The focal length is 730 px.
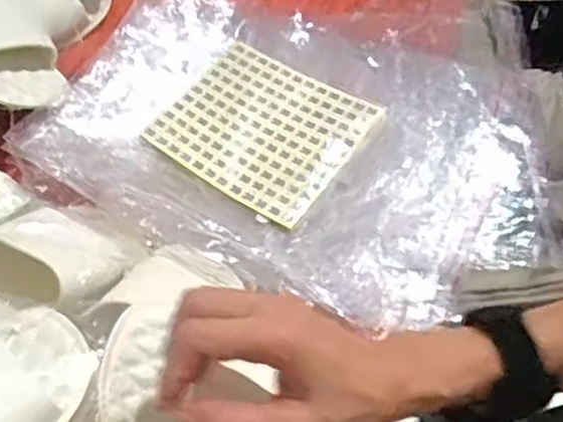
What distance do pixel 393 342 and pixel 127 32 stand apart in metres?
0.463

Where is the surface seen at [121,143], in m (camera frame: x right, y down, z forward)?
(-0.144, -0.061, 0.648)

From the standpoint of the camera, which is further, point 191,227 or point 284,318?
point 191,227

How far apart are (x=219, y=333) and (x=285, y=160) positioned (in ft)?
1.081

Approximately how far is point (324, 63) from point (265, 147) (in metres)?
0.121

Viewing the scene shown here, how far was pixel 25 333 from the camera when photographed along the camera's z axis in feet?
1.586

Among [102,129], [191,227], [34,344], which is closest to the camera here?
[34,344]

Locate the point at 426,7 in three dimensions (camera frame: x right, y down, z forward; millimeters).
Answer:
(141, -197, 708)

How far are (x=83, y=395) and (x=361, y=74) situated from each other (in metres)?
0.408

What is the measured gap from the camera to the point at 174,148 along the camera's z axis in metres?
0.662

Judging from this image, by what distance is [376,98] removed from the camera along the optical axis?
2.292 feet

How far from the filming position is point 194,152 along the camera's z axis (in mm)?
661

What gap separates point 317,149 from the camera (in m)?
0.666

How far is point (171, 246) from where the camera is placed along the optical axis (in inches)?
23.06

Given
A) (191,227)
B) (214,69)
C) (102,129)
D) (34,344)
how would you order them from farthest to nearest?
(214,69), (102,129), (191,227), (34,344)

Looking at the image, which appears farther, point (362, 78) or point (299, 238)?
point (362, 78)

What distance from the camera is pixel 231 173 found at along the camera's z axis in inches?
25.59

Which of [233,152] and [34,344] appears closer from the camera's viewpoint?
[34,344]

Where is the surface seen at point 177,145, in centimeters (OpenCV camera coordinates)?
(-9.6, -6.0, 66.3)

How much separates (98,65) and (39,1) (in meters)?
0.106

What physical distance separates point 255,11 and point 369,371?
1.640ft

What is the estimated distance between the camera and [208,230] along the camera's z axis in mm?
590

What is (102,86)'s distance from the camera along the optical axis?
67.5 cm
